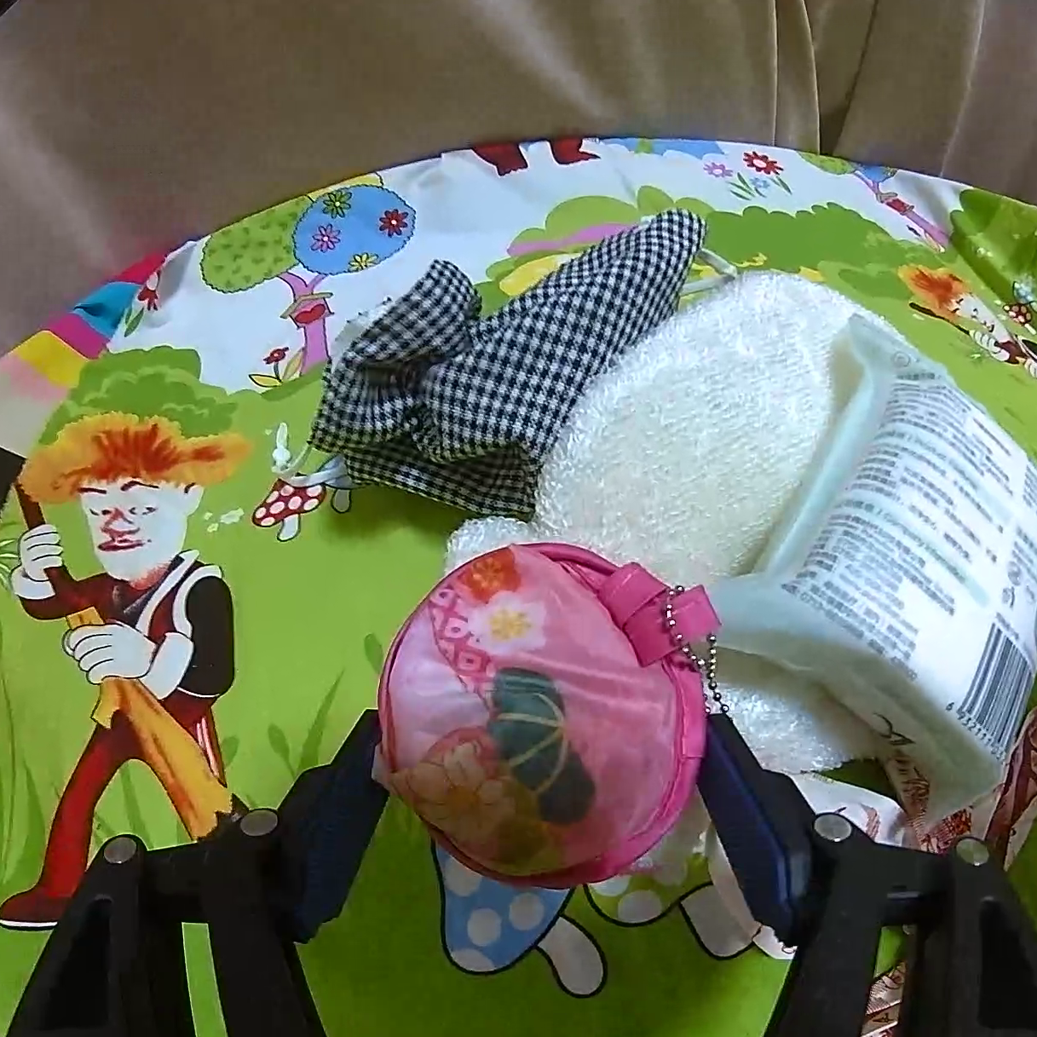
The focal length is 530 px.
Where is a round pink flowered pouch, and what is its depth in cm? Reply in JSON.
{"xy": [541, 699], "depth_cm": 9.9}
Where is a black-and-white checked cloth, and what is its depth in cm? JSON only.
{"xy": [446, 404], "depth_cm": 13.8}
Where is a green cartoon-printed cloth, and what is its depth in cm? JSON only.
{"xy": [621, 984], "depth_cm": 11.2}
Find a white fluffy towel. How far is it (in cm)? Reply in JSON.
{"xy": [678, 461], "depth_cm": 13.0}
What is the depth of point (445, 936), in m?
0.12
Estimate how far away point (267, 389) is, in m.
0.27
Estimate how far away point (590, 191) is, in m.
0.35
